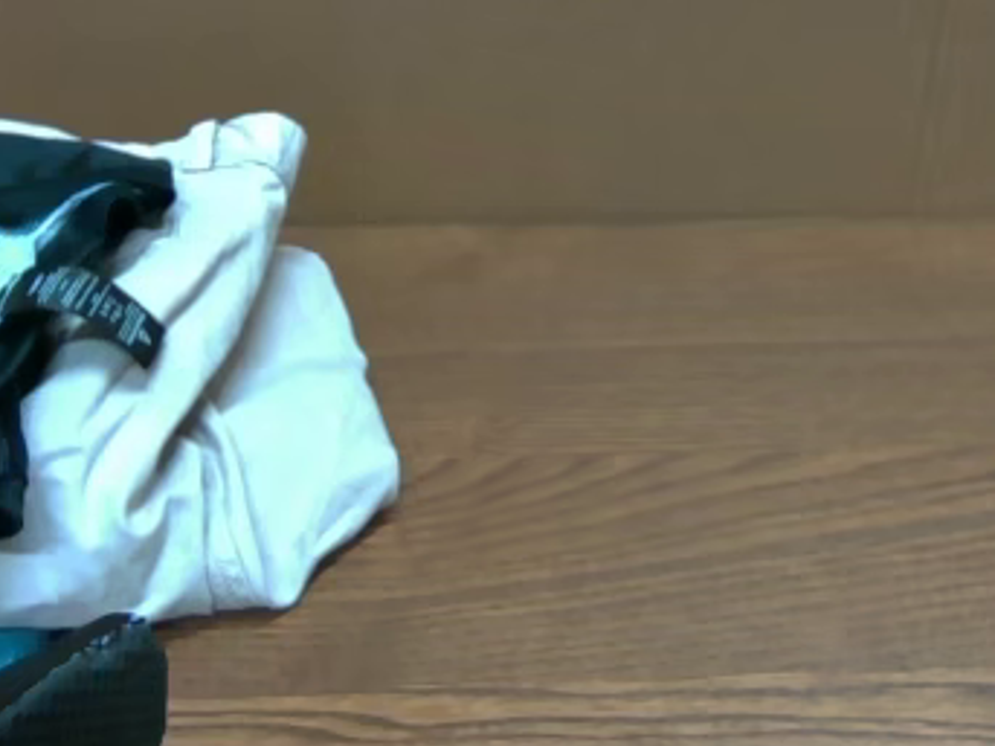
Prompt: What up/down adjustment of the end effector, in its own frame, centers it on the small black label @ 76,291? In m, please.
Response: down: 0.05

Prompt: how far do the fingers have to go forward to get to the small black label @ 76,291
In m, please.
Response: 0.22

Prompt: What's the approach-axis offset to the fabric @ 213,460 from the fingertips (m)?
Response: 0.21

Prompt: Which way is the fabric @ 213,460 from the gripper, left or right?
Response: left

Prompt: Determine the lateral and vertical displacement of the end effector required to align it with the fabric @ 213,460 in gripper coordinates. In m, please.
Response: left: 0.15, down: 0.12

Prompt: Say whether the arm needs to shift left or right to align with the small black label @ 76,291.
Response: left

